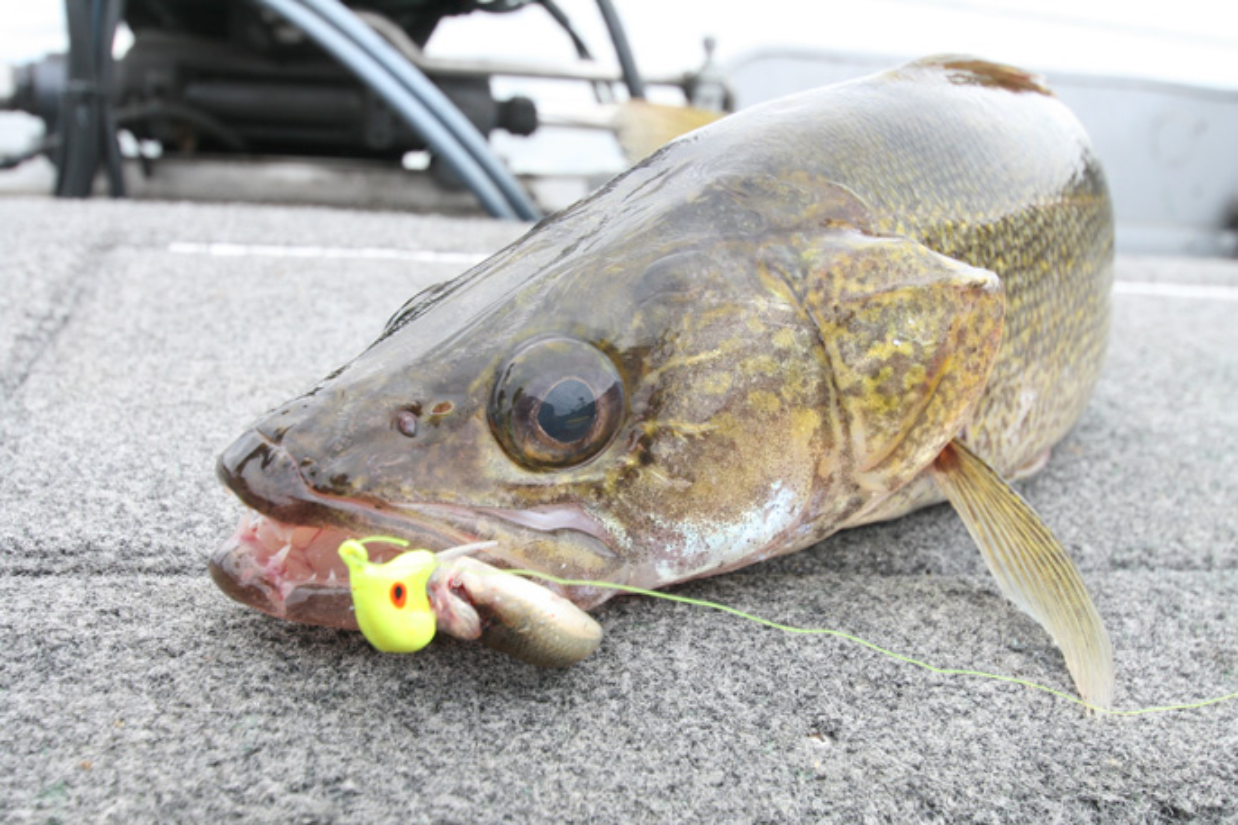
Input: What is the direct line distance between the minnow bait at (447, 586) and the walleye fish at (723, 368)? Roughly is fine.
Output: 2 in
